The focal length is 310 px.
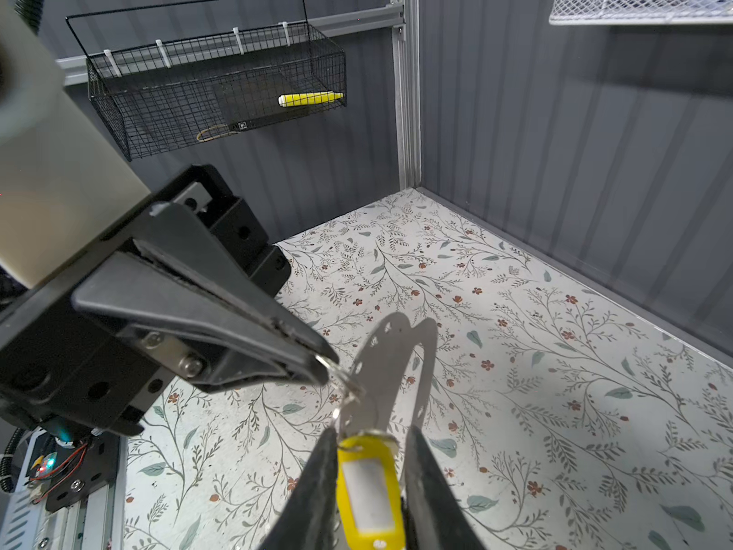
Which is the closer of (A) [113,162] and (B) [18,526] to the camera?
(A) [113,162]

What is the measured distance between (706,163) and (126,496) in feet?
2.605

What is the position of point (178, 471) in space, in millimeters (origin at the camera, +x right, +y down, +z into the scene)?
(-231, 227, 391)

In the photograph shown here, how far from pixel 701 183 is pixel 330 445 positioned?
21.32 inches

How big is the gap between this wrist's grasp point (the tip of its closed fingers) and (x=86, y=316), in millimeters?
97

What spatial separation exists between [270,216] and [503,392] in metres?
0.616

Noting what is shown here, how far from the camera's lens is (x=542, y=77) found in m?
0.493

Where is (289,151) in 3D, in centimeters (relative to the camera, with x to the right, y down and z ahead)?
(-17.7, -26.9, 71.0)

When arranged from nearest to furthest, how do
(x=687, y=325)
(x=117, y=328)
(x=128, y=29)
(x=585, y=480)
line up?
(x=117, y=328) < (x=585, y=480) < (x=687, y=325) < (x=128, y=29)

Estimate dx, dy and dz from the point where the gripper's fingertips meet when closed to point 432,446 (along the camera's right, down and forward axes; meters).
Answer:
(0.079, 0.143, 0.276)

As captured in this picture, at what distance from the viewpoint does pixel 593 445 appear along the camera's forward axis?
0.349 meters

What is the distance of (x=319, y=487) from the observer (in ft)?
0.231

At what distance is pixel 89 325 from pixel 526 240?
70.2cm

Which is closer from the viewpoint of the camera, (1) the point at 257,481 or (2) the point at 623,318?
(1) the point at 257,481

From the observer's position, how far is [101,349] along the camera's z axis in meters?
0.113

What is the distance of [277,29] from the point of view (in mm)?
571

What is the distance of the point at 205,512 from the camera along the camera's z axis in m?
0.355

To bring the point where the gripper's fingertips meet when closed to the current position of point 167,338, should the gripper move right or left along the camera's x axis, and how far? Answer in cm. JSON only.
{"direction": "left", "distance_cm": 7.4}

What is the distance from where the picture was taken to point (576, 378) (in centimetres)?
40.6

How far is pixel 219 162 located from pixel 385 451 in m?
0.697

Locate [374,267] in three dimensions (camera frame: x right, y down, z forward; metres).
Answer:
(0.015, -0.016, 0.632)

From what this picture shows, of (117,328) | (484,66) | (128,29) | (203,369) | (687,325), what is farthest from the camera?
(484,66)

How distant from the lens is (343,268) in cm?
64.1

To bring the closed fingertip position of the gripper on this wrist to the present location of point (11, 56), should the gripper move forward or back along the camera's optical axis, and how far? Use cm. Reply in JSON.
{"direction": "back", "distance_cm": 2.0}

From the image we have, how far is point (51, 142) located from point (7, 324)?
0.054 m

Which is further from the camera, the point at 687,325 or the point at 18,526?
the point at 687,325

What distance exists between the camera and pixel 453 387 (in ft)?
1.384
